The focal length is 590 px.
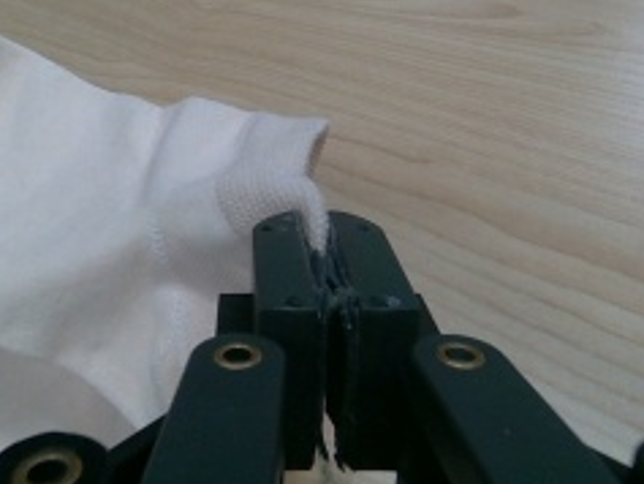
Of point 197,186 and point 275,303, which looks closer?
point 275,303

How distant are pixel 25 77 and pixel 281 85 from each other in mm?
110

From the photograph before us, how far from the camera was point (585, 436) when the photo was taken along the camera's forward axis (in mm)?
167

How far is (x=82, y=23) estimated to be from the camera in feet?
0.98

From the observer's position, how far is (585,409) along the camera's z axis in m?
0.17

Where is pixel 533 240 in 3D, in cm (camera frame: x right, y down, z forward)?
(6.9, -0.1, 20.2)

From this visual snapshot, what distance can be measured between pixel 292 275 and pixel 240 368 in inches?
0.78

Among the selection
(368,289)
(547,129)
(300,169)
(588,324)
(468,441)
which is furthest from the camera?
(547,129)

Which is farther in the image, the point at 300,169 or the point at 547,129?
the point at 547,129

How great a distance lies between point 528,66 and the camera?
24.6cm

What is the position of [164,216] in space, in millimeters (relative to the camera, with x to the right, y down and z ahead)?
(-37, -6, 135)

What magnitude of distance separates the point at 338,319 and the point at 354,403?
0.01m

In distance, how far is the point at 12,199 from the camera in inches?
6.38

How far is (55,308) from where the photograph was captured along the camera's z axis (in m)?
0.14

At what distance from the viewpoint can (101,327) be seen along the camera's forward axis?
0.14m

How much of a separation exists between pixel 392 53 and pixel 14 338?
19.1 cm

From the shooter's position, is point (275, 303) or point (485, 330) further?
point (485, 330)

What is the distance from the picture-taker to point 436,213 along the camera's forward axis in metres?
0.21

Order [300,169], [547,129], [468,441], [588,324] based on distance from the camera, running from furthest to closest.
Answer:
[547,129] → [588,324] → [300,169] → [468,441]

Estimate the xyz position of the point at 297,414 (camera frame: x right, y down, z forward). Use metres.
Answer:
(-0.003, 0.023, 0.078)

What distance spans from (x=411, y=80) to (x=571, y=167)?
7.3 cm

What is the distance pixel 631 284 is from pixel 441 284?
0.06 m

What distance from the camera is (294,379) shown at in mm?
78
